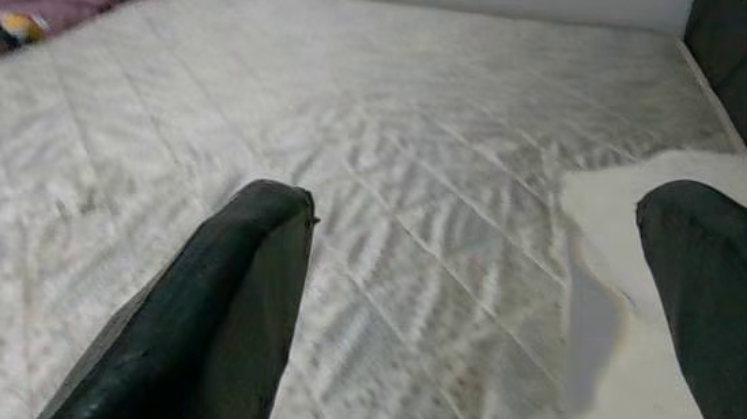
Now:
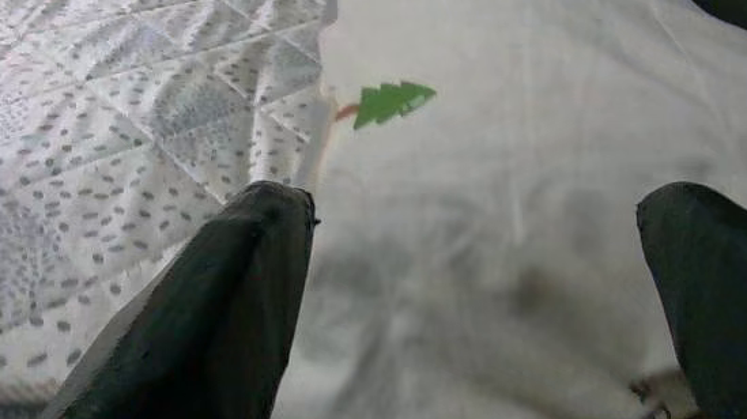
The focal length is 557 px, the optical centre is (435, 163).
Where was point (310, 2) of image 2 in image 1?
[535, 268]
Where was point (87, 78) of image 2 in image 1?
[324, 400]
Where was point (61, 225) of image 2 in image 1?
out of view
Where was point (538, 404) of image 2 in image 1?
out of view
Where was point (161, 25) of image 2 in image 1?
[391, 311]
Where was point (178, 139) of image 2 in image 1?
out of view
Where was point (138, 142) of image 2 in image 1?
out of view
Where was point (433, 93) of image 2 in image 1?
out of view
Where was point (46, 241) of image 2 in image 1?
out of view
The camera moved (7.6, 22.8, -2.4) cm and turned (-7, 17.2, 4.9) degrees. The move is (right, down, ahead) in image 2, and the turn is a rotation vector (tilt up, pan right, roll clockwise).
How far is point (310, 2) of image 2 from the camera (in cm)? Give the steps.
Match in image 1: (535, 268)
Lens distortion: small
Corrected for the turn = (535, 268) rotated by (7, -17.2, -4.9) degrees = (372, 196)
Disparity in y = 196 - 2 = 194 px
Pixels from centre = 196 - 163 = 33 px
Depth = (focal length · move down - pixels from centre · move ahead) / disparity = (557 · 22.8 - 33 · (-2.4)) / 194 = (12699.6 - (-79.2)) / 194 = 12778.8 / 194 = 65.9 cm
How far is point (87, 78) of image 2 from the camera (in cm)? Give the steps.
Match in image 1: (324, 400)
Lens distortion: small
Corrected for the turn = (324, 400) rotated by (7, -17.2, -4.9) degrees = (163, 359)
Disparity in y = 359 - 78 = 281 px
Pixels from centre = 359 - 163 = 196 px
Depth = (focal length · move down - pixels from centre · move ahead) / disparity = (557 · 22.8 - 196 · (-2.4)) / 281 = (12699.6 - (-470.4)) / 281 = 13170 / 281 = 46.9 cm
